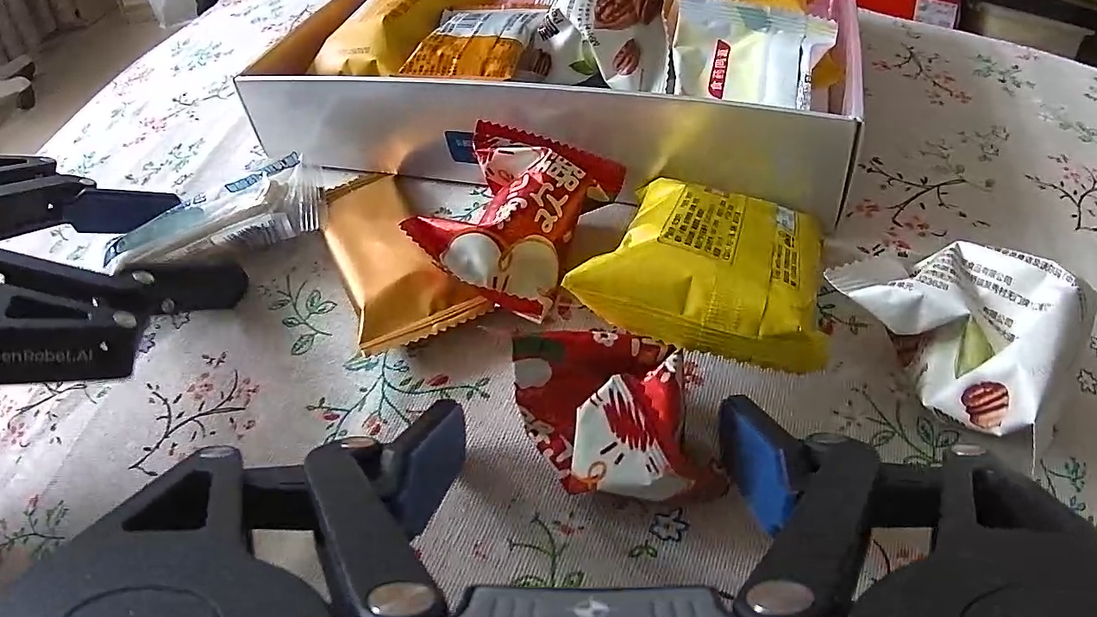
Prompt: In the real world, how wide is the crumpled red-and-white packet located at (612,417) (metres)? Roughly is fine.
Response: Close to 0.03 meters.

Prompt: depth of the crumpled white packet located at (991,330)
Report lengths in metres. Roughly is fine.
Response: 0.13 meters from the camera.

Prompt: How much distance separates the camera from the crumpled red-and-white packet located at (612,417) (metres)? Roughly is fine.
Response: I'd say 0.12 meters.

Prompt: Taking depth into account, what's the distance between the crumpled red-and-white packet located at (612,417) and the crumpled white packet located at (991,330) (metres)? Roughly is fine.
Response: That's roughly 0.09 meters.

